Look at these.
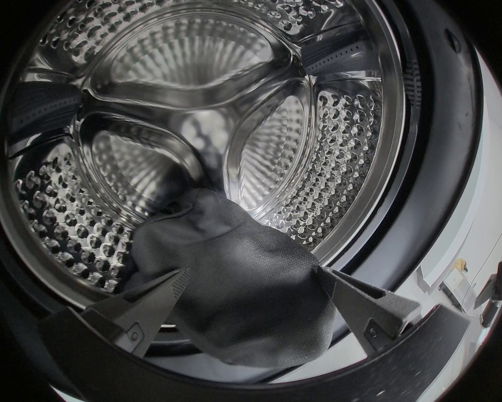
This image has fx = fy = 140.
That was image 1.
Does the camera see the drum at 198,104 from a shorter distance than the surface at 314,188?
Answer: yep
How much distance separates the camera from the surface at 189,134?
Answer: 20.3 cm
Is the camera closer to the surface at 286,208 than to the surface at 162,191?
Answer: nope
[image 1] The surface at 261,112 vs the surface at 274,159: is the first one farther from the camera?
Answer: nope
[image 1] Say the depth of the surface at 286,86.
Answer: 21.5 cm
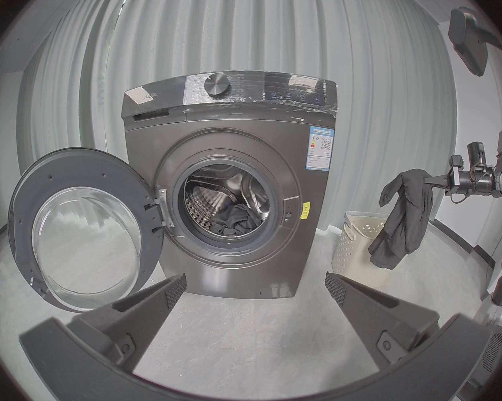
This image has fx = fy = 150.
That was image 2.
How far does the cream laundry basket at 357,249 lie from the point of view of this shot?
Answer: 54.1 cm
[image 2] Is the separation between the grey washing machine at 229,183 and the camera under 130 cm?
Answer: yep
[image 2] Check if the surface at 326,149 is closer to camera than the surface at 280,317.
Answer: yep
